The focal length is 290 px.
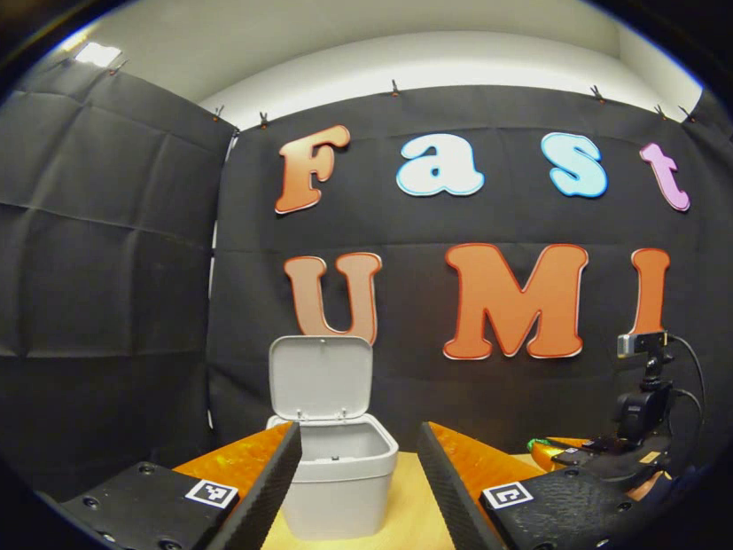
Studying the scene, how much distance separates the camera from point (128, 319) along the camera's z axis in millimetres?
628

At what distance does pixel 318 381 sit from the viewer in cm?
56.9

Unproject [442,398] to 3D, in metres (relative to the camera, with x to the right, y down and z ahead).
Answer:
(0.219, 0.394, 0.712)

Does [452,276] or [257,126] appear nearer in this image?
[452,276]

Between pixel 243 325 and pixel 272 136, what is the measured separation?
0.964 meters

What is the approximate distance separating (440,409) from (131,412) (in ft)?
3.132

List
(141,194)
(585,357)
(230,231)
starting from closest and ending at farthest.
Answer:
1. (585,357)
2. (141,194)
3. (230,231)

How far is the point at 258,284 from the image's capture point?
3.240 feet

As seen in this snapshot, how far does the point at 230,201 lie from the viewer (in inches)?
42.71

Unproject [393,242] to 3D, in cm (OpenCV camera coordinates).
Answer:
(8.1, -10.8, 82.4)

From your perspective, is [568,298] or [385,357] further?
[385,357]

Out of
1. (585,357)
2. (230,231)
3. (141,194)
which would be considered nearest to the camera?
(585,357)

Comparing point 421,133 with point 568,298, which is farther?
point 421,133

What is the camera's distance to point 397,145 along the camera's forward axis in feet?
2.897

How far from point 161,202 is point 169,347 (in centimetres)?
58.3

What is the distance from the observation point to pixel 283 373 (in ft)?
1.803

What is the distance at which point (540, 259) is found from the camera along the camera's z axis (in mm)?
650

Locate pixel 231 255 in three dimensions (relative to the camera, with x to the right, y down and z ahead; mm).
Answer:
(-529, -90, 1027)

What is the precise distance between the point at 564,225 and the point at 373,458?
0.780 m

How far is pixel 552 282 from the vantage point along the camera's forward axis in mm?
631

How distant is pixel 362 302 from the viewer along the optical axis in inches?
32.53

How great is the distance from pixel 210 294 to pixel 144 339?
14.72 inches

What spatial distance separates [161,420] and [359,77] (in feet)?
6.009
